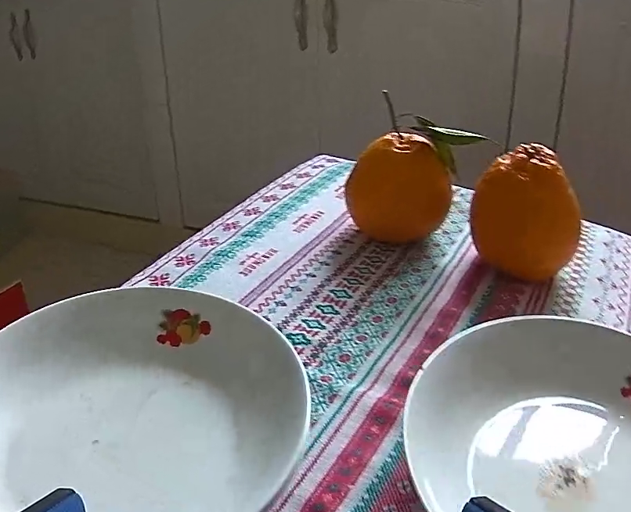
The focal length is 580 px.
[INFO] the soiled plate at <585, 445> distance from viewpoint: 0.263 m
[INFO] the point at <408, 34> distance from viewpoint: 0.999 m
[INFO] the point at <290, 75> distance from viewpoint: 1.133 m
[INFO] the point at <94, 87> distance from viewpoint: 1.350 m
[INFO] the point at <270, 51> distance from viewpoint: 1.127 m
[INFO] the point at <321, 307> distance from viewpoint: 0.364 m
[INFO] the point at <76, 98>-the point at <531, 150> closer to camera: The point at <531, 150>
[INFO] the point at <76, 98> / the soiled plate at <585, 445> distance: 1.448 m
